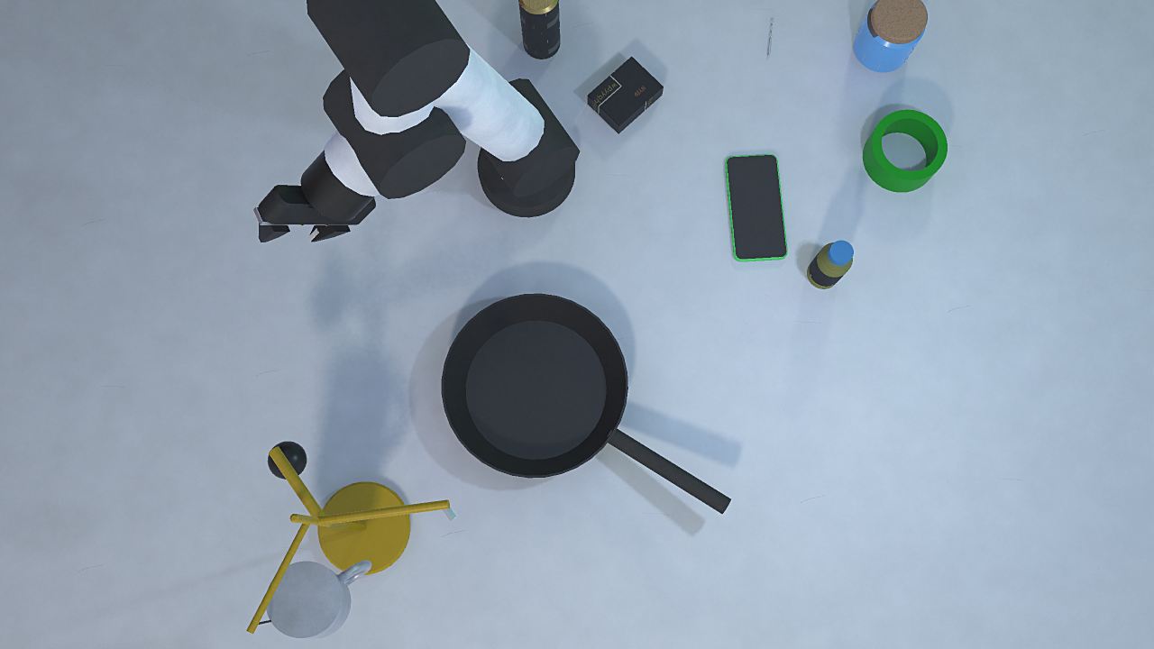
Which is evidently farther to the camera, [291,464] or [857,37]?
[857,37]

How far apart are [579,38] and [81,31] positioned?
2.346 ft

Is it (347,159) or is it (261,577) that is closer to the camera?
(347,159)

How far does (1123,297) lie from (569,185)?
764mm

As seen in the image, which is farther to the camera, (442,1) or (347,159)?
(442,1)

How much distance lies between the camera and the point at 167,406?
1.367 metres

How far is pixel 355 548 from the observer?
1.313 m

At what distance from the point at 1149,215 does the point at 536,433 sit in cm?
89.2

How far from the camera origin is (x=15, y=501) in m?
1.340

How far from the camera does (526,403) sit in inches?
53.67

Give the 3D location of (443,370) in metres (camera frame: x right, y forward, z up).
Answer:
(-0.172, 1.331, -0.060)

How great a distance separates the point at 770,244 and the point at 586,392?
32.2 cm

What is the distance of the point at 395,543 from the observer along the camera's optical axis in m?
1.314

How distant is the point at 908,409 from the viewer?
136.5cm

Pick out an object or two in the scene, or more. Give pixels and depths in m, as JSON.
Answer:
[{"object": "box", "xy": [625, 95], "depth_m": 1.433}, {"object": "phone", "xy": [755, 207], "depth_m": 1.418}]

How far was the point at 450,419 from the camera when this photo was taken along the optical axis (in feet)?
4.323

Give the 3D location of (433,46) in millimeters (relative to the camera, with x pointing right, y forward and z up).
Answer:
(-121, 874, 235)

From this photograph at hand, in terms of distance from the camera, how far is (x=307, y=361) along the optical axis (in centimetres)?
138.0
